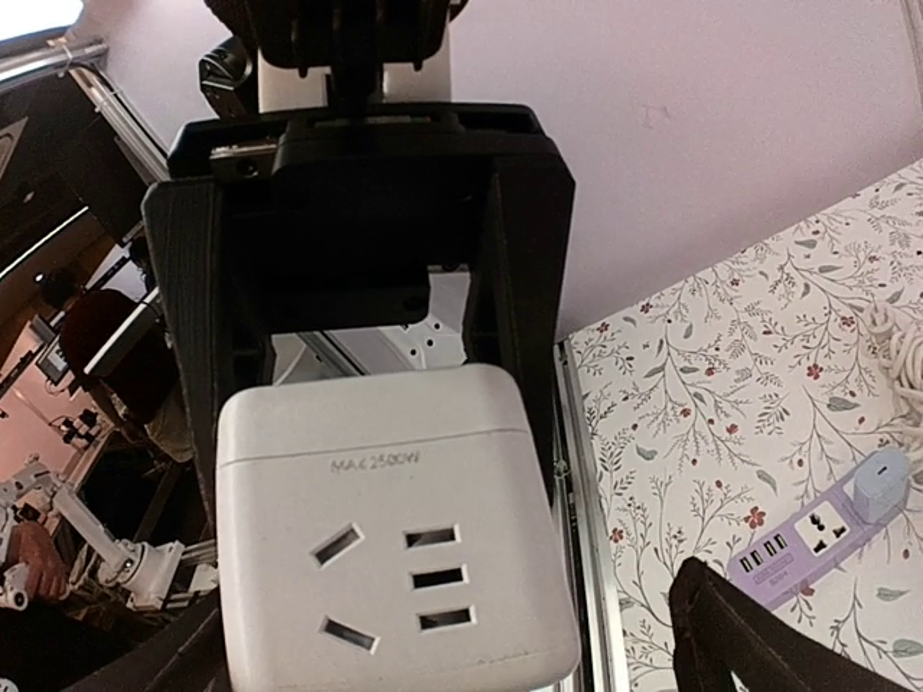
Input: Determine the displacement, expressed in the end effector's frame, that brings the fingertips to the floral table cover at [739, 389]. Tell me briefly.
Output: Move the gripper 0.280m to the right, 0.142m down and 0.320m forward.
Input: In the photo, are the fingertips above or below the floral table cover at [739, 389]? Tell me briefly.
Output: The fingertips appear below the floral table cover at [739, 389] in the photo.
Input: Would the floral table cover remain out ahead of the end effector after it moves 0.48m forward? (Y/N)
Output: N
